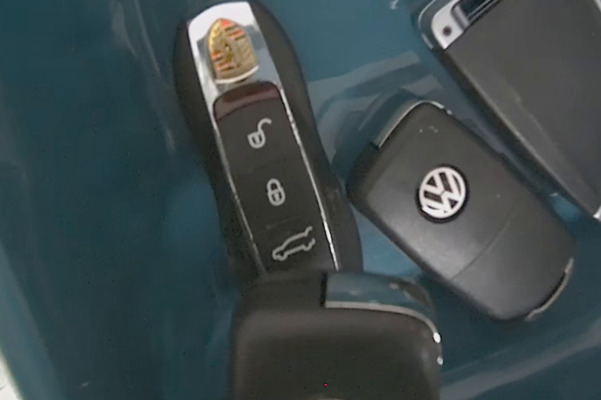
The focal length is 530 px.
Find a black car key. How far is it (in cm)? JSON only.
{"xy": [443, 195], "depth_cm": 12.8}
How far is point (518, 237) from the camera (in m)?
0.134
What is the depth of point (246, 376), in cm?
7.3
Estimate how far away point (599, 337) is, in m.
0.151
